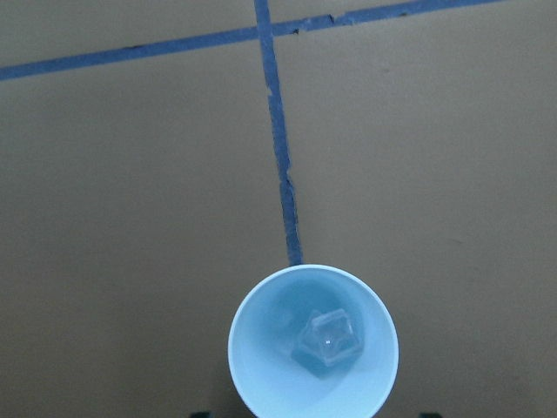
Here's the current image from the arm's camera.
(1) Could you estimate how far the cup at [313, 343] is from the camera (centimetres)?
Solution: 25.0 cm
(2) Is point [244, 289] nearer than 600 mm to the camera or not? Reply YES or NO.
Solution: YES
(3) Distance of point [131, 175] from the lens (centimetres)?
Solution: 28.1 cm
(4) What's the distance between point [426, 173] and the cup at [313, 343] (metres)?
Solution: 0.133 m
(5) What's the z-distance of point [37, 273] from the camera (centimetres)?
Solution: 27.7 cm
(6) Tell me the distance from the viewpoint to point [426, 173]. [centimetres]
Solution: 27.0 cm
